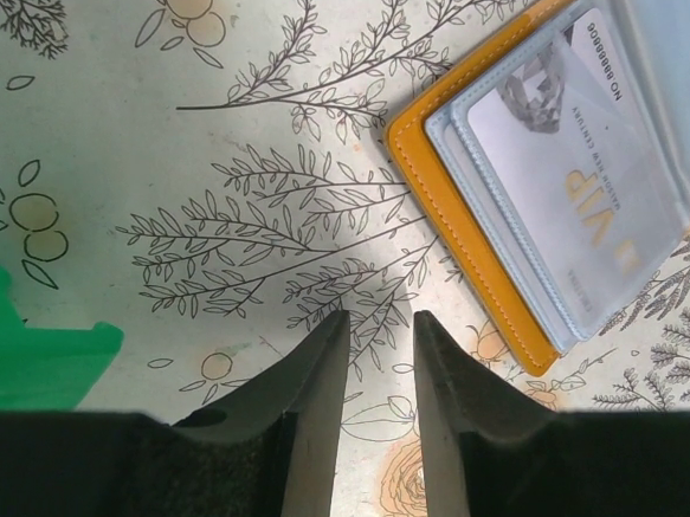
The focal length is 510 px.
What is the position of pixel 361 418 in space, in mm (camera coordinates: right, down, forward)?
(6, 51, 163)

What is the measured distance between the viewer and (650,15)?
0.476 feet

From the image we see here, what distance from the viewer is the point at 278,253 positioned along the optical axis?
0.463 feet

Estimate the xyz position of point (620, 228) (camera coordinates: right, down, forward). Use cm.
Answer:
(9.1, -1.0, 15.9)

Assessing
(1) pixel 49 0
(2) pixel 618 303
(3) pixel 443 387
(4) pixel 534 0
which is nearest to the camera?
(3) pixel 443 387

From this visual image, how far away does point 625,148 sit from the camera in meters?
0.152

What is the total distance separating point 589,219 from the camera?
154 mm

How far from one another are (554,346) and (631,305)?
0.044 m

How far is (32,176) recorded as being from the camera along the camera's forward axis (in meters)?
0.121

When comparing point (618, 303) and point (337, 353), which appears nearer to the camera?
point (337, 353)

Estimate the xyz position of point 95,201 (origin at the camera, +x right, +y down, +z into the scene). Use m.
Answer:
(-0.059, -0.013, 0.125)

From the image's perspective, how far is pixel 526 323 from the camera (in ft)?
0.532

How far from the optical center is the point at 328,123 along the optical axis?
0.445 ft

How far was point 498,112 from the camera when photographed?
0.444 feet

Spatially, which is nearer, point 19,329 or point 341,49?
point 19,329

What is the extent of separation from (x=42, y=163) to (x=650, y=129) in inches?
6.70

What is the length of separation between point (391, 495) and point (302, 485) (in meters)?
0.114

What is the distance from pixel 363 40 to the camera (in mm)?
132

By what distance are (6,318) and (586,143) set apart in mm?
151

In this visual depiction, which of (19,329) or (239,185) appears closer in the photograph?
(19,329)

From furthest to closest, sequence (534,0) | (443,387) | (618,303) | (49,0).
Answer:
(618,303) > (534,0) > (49,0) > (443,387)

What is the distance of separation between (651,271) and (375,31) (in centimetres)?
12.6
